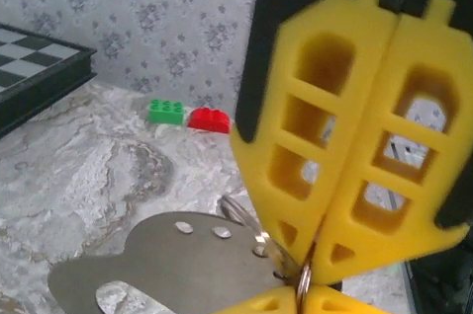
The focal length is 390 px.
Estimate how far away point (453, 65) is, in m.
0.06
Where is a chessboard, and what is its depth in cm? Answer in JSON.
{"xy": [23, 69], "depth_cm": 50.3}
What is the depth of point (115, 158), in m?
0.47
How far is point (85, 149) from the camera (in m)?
0.47
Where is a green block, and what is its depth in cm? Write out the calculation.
Location: (163, 111)
Opposite edges: (150, 110), (183, 113)
Apparent size = sqrt((183 - 150)**2 + (113 - 110)**2) = 33 px
Actual size ~ 4.7 cm
Distance = focal length * actual size / apparent size = 390 * 4.7 / 33 = 55.5 cm
